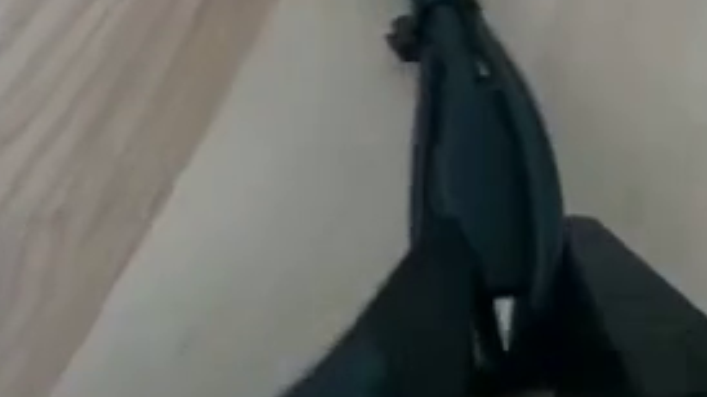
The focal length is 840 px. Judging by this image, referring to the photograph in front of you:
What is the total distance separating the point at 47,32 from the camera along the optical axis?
0.335 feet

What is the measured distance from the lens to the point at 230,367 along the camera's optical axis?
0.272ft

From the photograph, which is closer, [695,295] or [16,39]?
[695,295]

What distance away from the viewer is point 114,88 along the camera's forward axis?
0.10 meters

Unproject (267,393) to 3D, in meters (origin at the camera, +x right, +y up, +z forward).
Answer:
(-0.008, -0.018, 0.082)

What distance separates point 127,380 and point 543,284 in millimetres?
41

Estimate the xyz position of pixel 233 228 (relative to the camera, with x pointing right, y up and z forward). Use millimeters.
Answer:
(-12, -3, 87)

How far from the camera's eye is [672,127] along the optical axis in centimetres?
8.5

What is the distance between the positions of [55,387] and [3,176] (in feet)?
0.08

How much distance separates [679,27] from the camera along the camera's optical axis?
0.09 meters

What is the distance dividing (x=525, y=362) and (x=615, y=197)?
0.064 ft

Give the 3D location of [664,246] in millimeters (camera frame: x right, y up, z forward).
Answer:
(31, -5, 81)

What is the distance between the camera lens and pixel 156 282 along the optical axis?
0.09 meters

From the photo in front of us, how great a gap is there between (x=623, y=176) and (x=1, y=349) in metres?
0.07

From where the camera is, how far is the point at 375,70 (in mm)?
95

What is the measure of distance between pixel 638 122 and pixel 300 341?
1.63 inches

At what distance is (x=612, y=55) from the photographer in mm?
89

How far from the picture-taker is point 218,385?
83mm

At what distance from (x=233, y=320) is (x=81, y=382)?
1.6 cm
